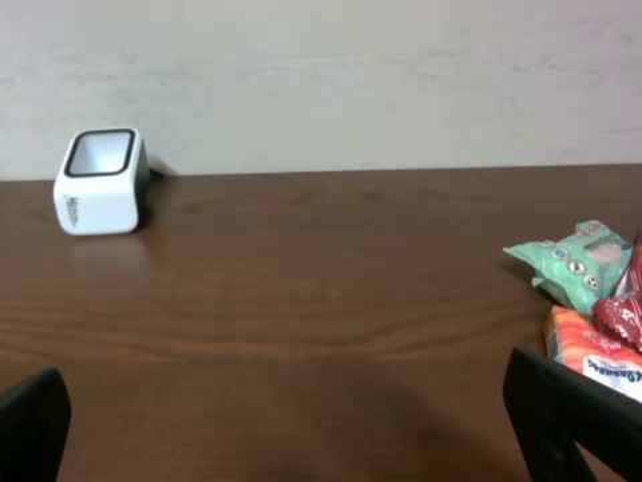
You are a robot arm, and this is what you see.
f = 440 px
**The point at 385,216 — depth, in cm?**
50.4

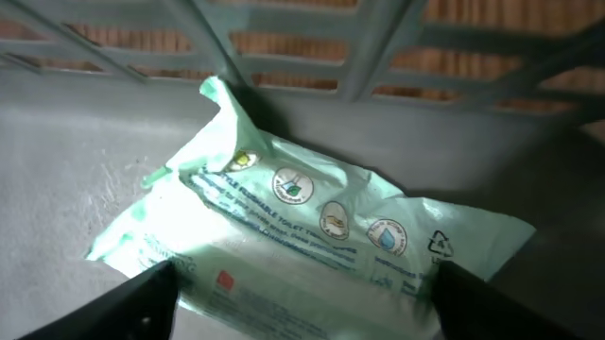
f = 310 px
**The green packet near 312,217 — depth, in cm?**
9.1

